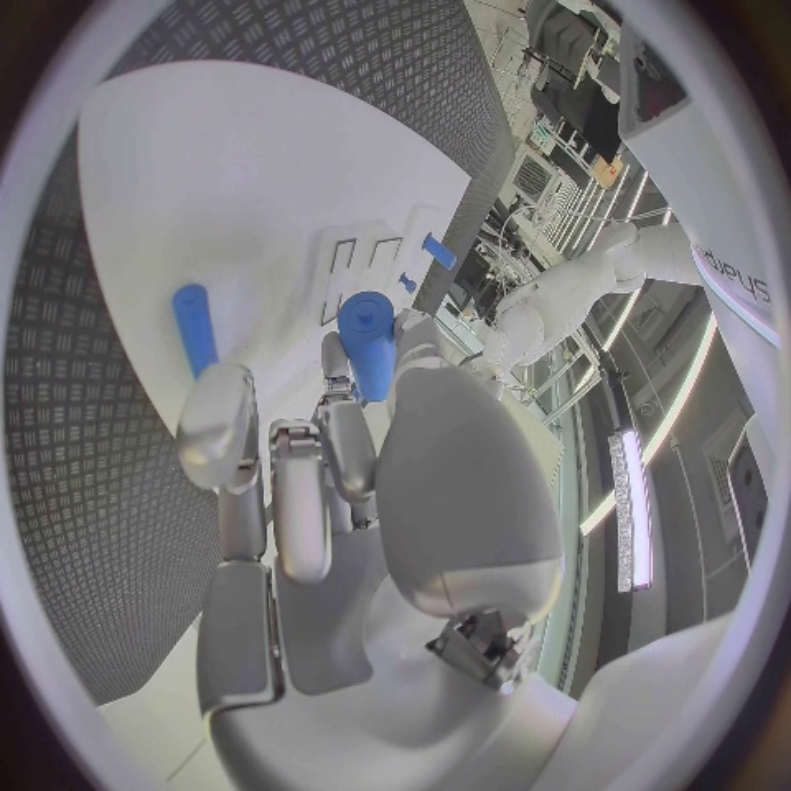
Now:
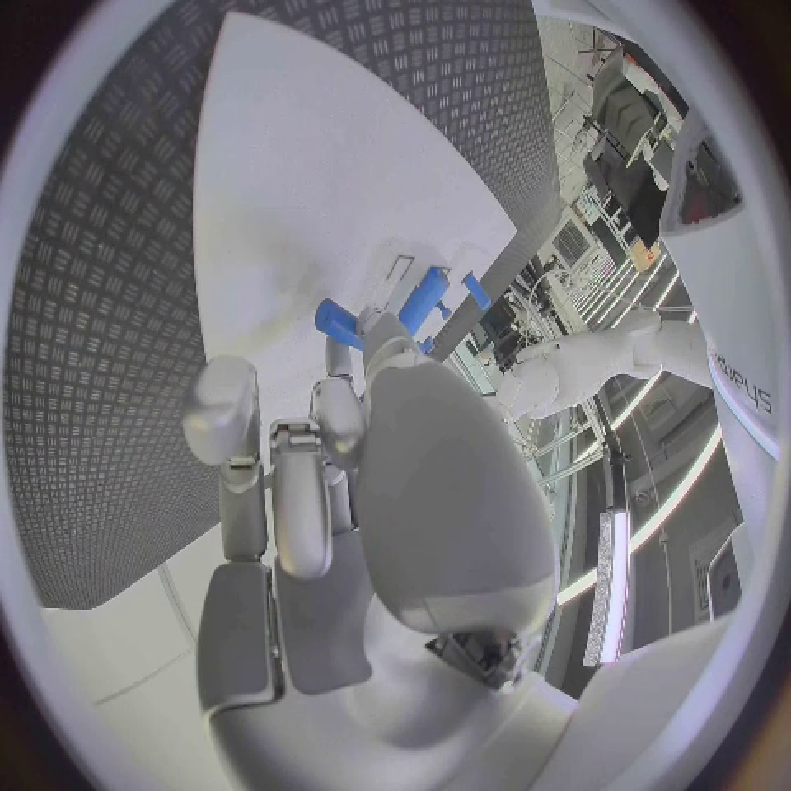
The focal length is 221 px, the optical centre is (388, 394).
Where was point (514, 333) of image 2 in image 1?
[492, 282]
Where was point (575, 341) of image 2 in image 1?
[554, 275]
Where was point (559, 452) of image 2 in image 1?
[557, 386]
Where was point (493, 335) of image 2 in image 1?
[471, 290]
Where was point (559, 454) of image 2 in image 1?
[558, 388]
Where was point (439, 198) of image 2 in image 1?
[371, 167]
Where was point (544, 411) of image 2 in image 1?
[535, 355]
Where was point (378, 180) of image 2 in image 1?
[292, 171]
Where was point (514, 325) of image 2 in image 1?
[490, 274]
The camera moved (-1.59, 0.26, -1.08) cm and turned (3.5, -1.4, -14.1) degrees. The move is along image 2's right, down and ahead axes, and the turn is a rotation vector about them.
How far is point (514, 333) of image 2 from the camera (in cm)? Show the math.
Match in image 1: (492, 282)
Lens distortion: too large to triangulate
Depth ~ 166.8 cm
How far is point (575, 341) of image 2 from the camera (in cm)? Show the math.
Match in image 1: (554, 275)
Lens distortion: too large to triangulate
Depth ~ 32.1 cm
